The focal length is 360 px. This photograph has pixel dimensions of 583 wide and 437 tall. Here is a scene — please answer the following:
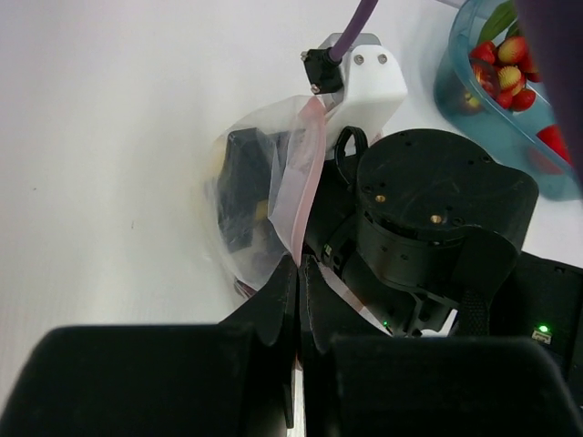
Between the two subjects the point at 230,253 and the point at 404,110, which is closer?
the point at 230,253

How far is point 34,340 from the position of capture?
0.279 m

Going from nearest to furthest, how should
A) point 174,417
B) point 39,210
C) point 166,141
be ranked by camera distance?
point 174,417 → point 39,210 → point 166,141

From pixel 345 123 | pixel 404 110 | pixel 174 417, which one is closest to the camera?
pixel 174 417

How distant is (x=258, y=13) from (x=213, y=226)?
289mm

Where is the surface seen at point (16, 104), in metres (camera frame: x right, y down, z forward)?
(-0.252, -0.104, 0.318)

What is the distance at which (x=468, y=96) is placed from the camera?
18.89 inches

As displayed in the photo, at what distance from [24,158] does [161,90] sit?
0.470ft

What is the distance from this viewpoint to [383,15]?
1.788 feet

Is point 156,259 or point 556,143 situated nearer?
point 156,259

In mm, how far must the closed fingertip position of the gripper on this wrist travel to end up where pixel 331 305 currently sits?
58

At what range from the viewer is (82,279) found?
302 millimetres

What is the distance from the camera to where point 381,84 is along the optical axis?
0.673 feet

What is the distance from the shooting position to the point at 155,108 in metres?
0.366

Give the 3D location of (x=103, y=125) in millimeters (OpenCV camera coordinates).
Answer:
(-187, -91, 342)

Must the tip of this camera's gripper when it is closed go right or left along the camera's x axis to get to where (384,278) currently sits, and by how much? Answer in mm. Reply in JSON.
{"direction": "right", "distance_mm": 41}

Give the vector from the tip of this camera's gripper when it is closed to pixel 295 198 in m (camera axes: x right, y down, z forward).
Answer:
(-0.001, -0.029, 0.010)

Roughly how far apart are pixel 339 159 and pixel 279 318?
0.559 ft

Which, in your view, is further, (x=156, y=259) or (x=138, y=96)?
(x=138, y=96)

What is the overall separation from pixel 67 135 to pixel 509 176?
0.357 meters

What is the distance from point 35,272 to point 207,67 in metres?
0.269

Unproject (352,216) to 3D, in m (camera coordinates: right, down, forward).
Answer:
(0.035, -0.002, 0.218)

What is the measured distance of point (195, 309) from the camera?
13.03 inches

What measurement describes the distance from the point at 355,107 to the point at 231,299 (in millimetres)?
223

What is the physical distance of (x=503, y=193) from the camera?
134 millimetres

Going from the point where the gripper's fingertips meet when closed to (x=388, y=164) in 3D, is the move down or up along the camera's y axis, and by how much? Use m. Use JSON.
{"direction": "up", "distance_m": 0.042}

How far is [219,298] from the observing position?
0.341m
